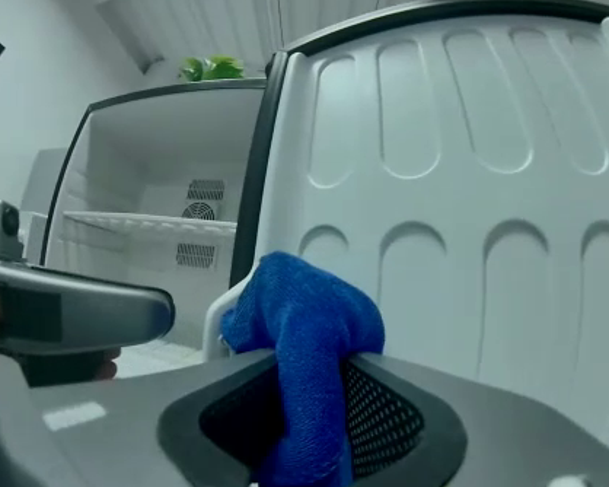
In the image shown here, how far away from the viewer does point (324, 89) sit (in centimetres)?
18.4

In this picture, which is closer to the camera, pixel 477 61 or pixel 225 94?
pixel 477 61

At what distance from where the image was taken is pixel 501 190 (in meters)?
0.10

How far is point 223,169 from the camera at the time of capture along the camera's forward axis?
1.582 feet

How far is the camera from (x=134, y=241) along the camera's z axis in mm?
466

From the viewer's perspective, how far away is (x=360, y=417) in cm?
8.0

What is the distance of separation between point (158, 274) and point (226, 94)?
0.40m

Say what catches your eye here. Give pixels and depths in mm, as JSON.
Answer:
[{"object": "blue cloth", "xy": [299, 341], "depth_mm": 90}]

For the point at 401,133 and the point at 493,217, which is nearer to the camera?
the point at 493,217

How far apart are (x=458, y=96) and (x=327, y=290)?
0.16 metres

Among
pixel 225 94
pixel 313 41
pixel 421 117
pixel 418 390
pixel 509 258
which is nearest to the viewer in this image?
pixel 418 390

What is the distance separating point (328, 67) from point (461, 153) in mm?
160

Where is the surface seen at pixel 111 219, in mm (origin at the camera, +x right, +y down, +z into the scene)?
(-299, -36, 280)

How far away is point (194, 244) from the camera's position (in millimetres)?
461

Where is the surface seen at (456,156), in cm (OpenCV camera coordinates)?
(9.7, -5.6, 11.7)

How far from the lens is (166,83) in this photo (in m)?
1.86

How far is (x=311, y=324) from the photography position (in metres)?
0.09

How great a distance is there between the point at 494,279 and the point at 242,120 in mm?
389
